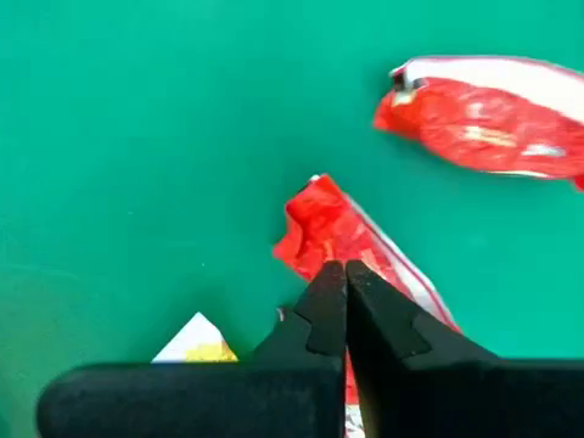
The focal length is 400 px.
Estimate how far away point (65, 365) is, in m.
0.141
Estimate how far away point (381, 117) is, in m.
0.131
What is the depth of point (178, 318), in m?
0.143
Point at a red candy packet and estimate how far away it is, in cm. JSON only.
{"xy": [510, 114], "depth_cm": 12.3}
